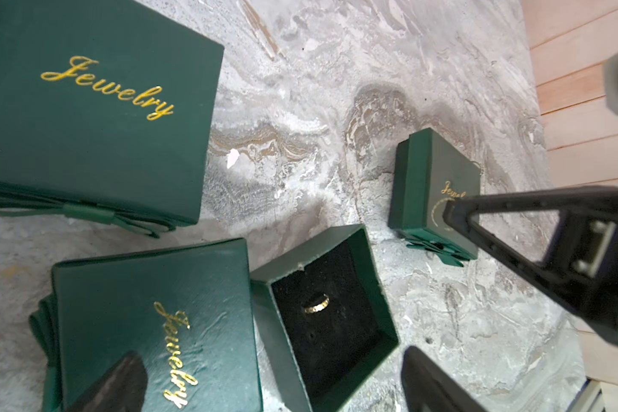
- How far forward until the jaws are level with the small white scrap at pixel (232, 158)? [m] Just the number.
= 0.106
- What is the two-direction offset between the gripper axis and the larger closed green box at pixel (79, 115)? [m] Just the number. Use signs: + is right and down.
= [-0.071, -0.067]
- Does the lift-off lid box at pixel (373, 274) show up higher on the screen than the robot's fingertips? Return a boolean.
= True
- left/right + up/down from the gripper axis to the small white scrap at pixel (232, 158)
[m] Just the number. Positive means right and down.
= [-0.025, -0.030]
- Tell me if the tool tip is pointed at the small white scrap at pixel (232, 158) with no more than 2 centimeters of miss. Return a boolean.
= False
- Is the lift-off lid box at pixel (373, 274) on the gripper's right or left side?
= right
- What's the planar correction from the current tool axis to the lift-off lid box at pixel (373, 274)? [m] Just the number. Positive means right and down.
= [0.066, 0.038]
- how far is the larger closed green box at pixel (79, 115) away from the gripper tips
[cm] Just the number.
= 10.7
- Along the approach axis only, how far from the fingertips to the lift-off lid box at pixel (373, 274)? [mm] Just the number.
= 85
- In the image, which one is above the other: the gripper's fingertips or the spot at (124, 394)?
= The gripper's fingertips
